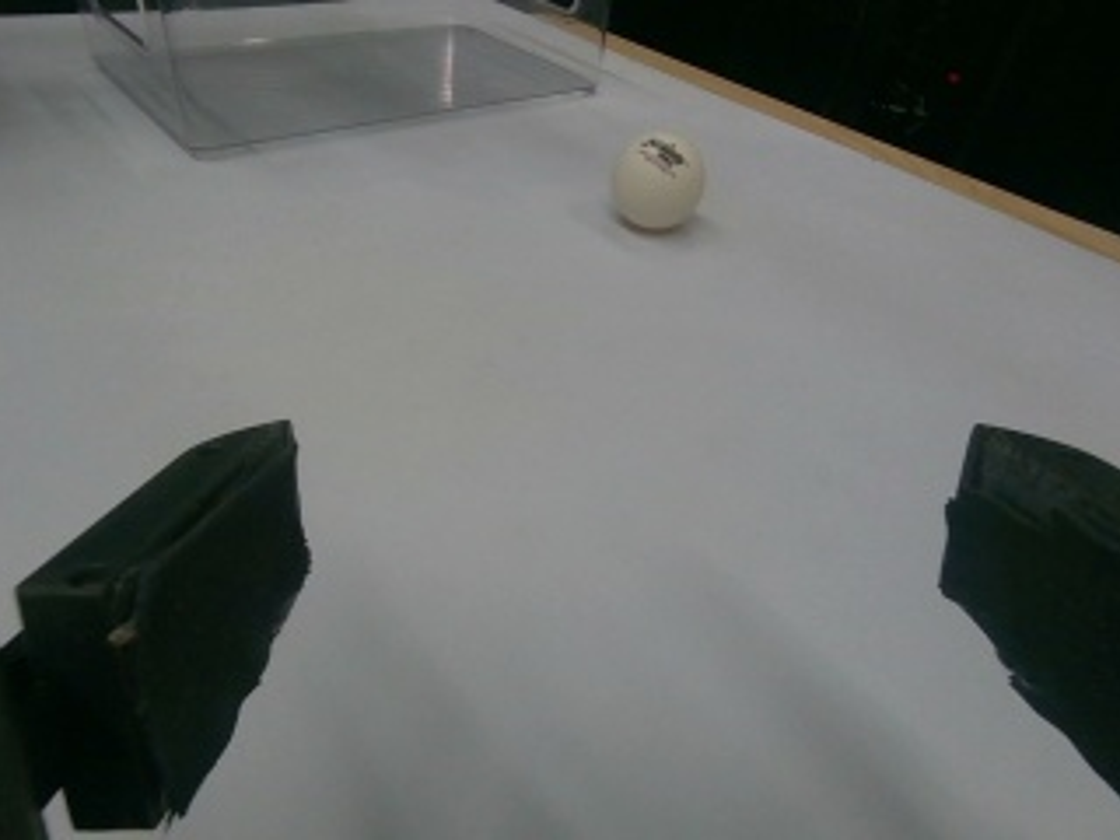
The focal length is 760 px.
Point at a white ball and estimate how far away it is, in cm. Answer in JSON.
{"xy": [663, 169], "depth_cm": 30.3}
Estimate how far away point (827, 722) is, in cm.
16.0
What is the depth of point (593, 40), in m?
0.567
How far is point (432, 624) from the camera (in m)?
0.169
